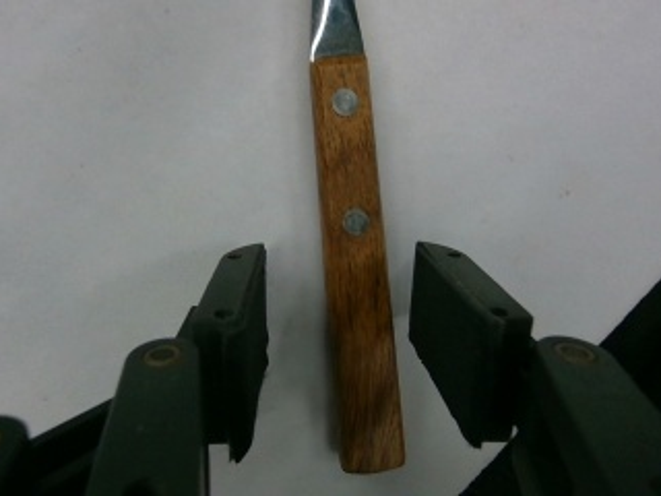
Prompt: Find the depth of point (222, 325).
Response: Approximately 71 millimeters.

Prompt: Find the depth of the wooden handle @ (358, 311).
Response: Approximately 107 millimeters.

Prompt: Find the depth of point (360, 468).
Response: Approximately 111 millimeters.

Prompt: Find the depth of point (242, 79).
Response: Approximately 112 millimeters.

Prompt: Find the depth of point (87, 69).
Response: Approximately 108 millimeters.

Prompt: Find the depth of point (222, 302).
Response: Approximately 77 millimeters.

